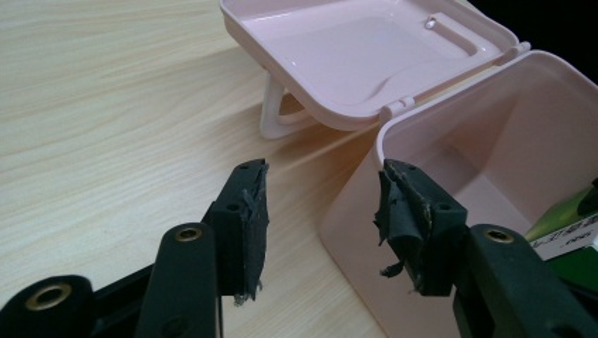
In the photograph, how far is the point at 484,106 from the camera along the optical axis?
0.280 meters

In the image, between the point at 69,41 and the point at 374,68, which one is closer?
the point at 374,68

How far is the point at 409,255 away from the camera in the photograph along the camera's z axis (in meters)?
0.084

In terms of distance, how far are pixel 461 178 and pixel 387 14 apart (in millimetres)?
187

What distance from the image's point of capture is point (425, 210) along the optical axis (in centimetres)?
7.9

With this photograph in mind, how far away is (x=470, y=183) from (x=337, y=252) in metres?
0.182

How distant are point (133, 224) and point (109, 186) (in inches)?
1.53

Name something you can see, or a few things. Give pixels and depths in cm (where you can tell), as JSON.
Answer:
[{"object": "lid", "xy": [367, 48], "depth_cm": 25.8}, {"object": "green-and-white pack", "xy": [571, 233]}]

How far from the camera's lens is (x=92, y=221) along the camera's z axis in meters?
0.226

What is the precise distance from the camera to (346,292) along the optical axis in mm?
242

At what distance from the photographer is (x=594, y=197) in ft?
0.662

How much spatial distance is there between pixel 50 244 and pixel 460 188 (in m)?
0.363

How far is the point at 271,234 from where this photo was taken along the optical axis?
252 mm

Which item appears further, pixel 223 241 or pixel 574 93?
pixel 574 93

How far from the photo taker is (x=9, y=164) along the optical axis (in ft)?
0.764

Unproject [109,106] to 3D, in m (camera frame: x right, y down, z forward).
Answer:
(-0.173, -0.058, 0.278)

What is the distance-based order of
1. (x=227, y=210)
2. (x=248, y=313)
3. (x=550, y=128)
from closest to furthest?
(x=227, y=210) → (x=248, y=313) → (x=550, y=128)

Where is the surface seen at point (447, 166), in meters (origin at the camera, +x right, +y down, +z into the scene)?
(0.162, -0.003, 0.332)
